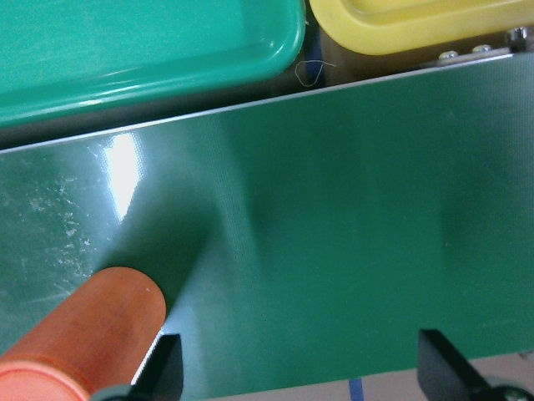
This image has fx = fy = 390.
[request] Tell me whether the orange cylinder is left or right of the end effector.
[reply] Left
[request] What is the depth value of the orange cylinder? No need to be exact.
[reply] 14 centimetres
